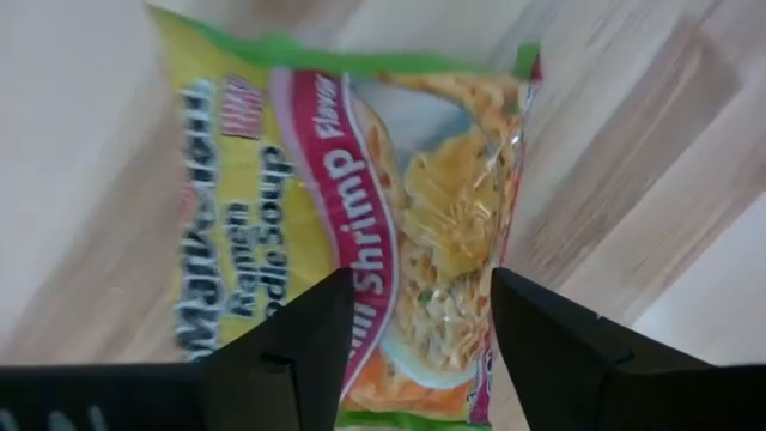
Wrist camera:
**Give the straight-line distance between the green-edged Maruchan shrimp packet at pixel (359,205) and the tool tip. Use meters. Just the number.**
0.03

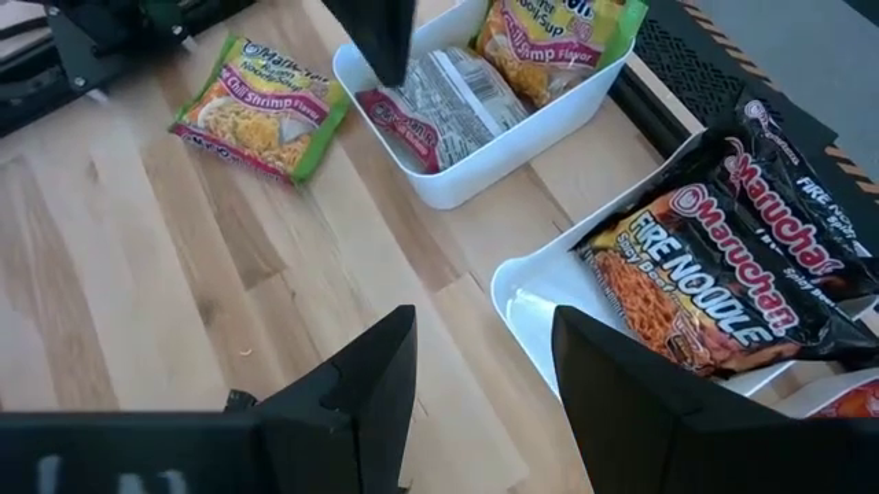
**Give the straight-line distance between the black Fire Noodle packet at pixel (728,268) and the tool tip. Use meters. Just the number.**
0.21

